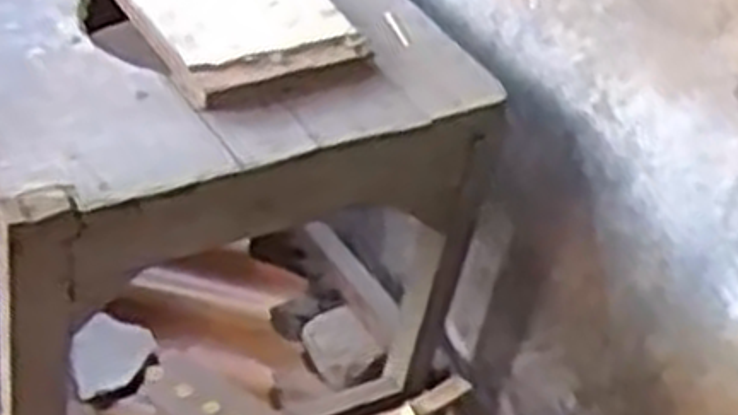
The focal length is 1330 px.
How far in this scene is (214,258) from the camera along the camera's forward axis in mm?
1406

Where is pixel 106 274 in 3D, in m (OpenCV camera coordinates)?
(-0.192, 0.049, 0.966)

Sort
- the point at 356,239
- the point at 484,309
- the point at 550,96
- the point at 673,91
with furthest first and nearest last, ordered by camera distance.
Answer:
the point at 356,239, the point at 484,309, the point at 550,96, the point at 673,91

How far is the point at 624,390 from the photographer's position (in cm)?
117.7

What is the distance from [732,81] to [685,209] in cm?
12.4

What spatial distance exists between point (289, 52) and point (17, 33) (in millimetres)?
218

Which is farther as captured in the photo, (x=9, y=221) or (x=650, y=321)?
(x=650, y=321)

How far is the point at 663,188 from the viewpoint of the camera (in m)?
1.048

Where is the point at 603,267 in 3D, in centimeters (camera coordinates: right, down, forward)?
(19.9, 5.1, 113.8)

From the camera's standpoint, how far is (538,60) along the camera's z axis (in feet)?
3.635

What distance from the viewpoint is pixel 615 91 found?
1041 mm

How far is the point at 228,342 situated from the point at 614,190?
50.5cm

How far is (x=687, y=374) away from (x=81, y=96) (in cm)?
53.1

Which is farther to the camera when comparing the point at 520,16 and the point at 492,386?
the point at 492,386

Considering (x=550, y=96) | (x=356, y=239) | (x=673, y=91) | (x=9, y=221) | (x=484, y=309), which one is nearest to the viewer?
(x=9, y=221)

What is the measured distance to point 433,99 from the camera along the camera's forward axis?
103.8cm

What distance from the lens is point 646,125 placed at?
3.401 ft

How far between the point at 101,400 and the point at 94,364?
0.119ft

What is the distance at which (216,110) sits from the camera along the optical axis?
1008 millimetres

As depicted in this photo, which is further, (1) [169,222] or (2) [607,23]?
(2) [607,23]

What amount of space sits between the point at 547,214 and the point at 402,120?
241 mm

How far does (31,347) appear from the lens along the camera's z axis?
97.8cm

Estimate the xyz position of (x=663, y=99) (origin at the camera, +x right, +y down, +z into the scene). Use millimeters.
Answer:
(222, -81, 1012)
